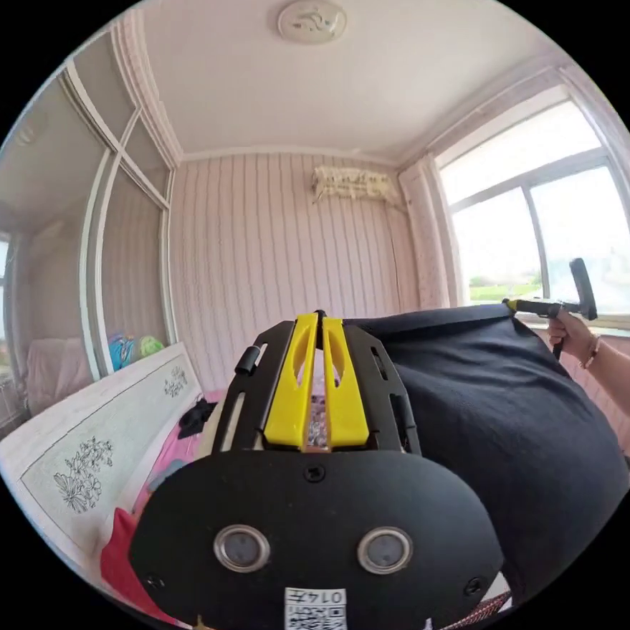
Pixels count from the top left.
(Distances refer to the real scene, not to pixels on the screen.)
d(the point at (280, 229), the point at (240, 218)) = 48 centimeters
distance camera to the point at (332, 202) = 226 centimeters
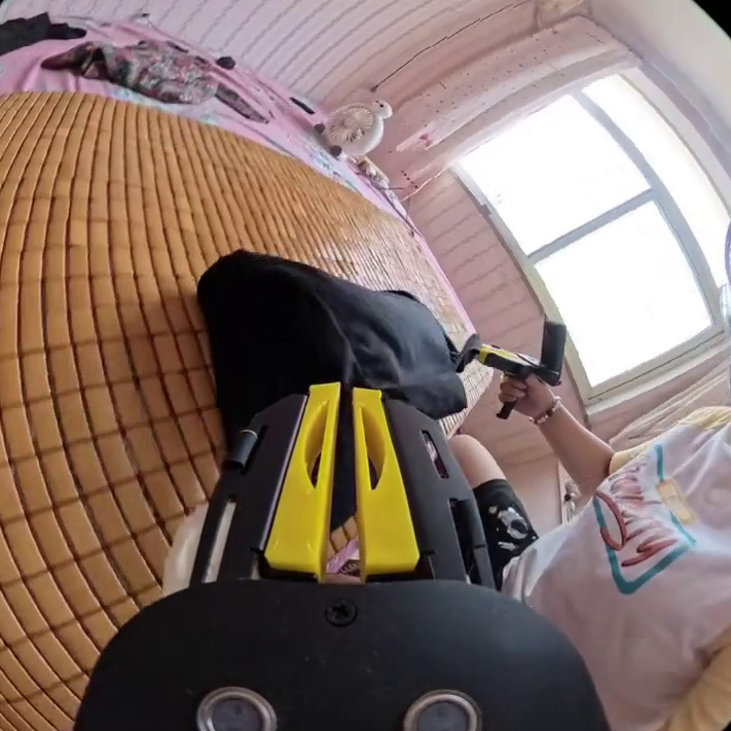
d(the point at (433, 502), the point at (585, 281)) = 238 centimeters
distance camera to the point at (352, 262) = 69 centimeters
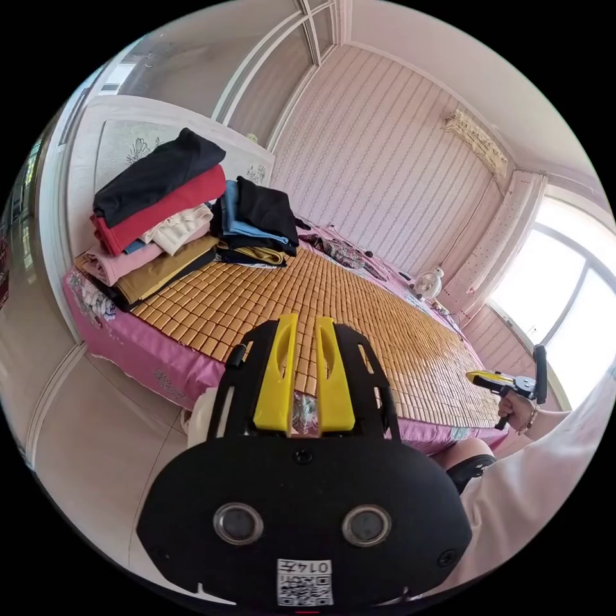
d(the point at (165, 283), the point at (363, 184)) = 216 centimeters
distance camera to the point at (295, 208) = 194 centimeters
